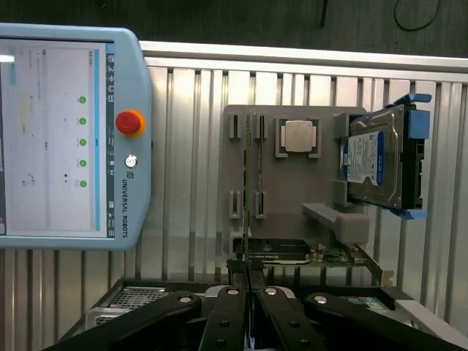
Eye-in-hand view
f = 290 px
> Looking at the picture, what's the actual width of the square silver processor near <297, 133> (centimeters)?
About 5.0 cm
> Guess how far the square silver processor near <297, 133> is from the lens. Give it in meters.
About 0.403 m
